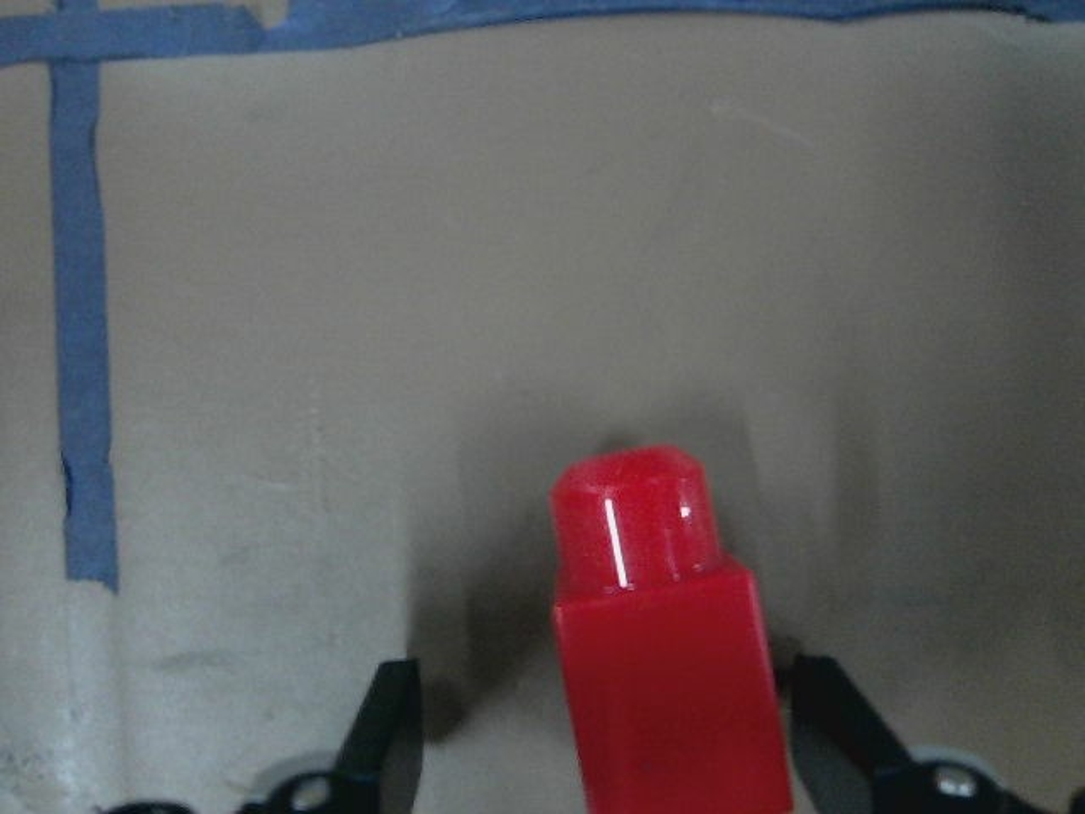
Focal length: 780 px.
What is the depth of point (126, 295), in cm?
15.0
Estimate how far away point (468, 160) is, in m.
0.149
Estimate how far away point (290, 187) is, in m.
0.149
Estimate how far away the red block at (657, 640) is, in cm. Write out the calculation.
Physical size: about 3.2 cm
Edges: (560, 657), (762, 622)
Size in pixels = sqrt((762 - 560)^2 + (657 - 622)^2) = 205 px
Depth = focal length * physical size / size in pixels = 780 * 3.2 / 205 = 12.2 cm
